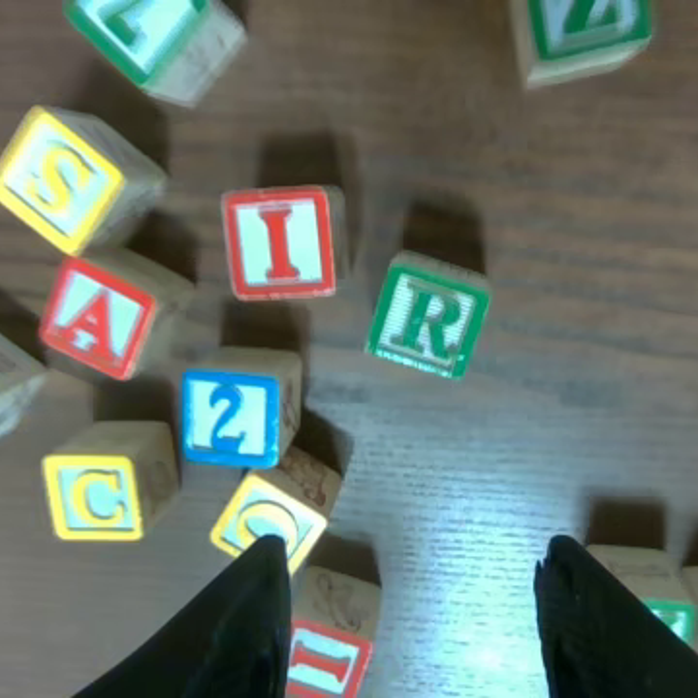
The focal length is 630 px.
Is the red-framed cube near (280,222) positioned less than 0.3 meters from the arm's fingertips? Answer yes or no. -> Yes
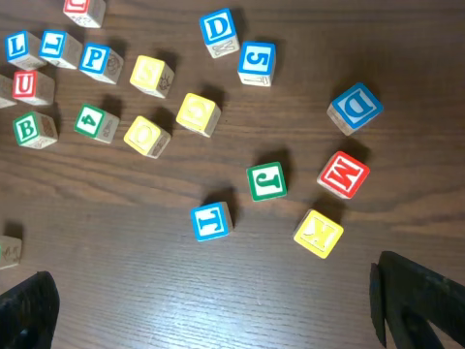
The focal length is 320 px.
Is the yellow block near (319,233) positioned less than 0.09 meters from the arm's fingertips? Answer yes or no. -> No
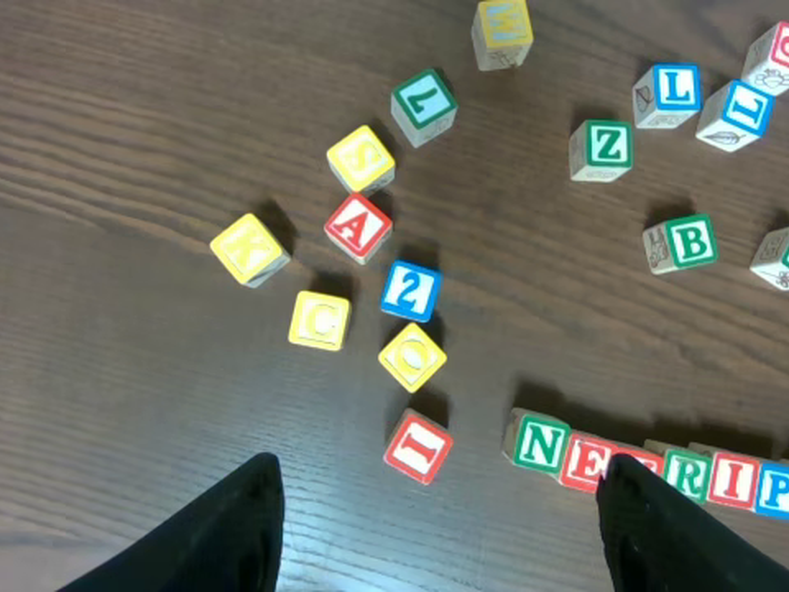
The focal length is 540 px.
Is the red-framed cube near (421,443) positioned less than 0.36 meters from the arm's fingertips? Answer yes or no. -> Yes
